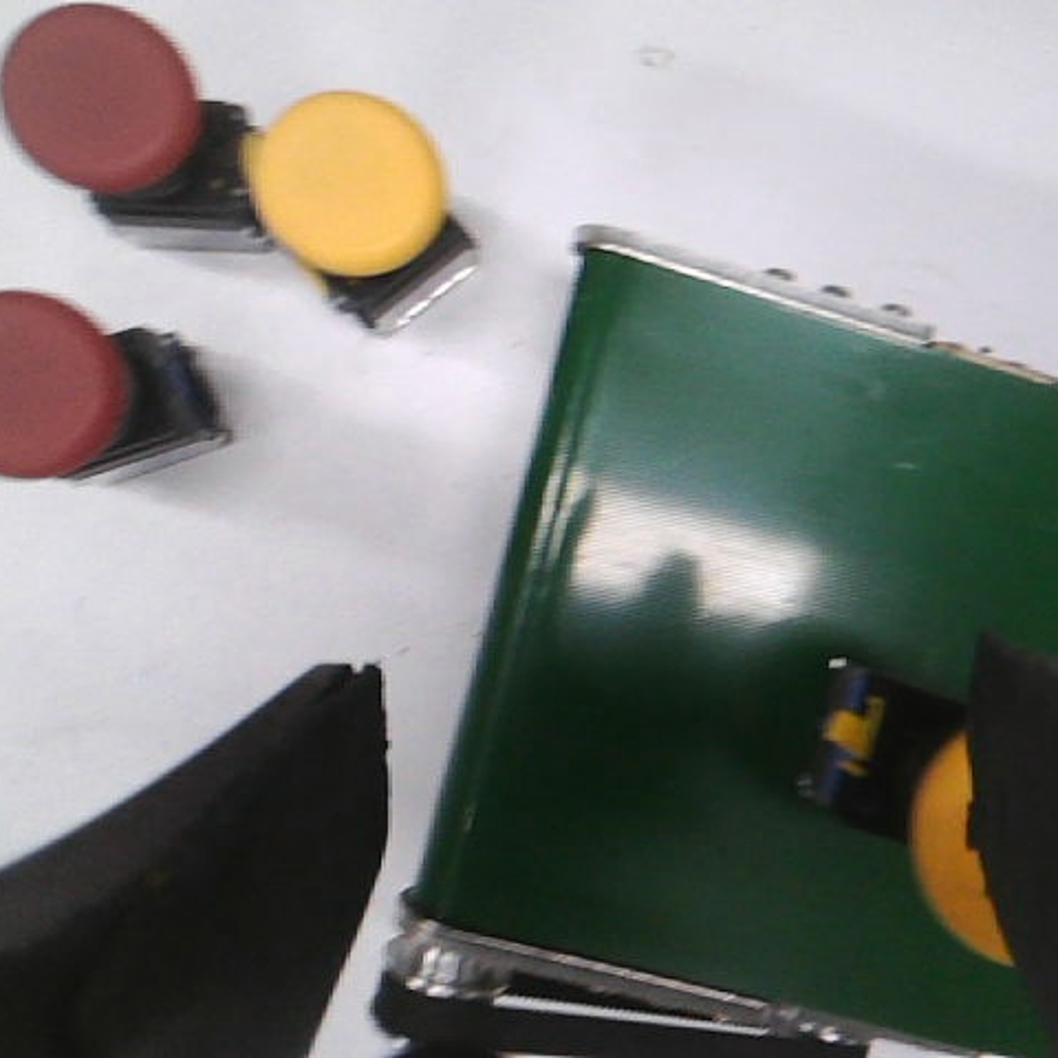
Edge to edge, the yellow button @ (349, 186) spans 37 millimetres.
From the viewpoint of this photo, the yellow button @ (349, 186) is 223 millimetres away.
